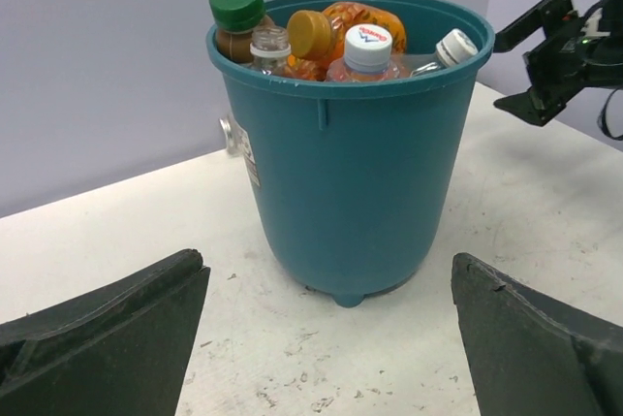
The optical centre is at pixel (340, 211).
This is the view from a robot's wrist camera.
Prompt: What are the coordinates, in millimeters, of the orange bottle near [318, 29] in a camera-centered frame with axes x right, y down, z forward?
Response: (-19, -152, 349)

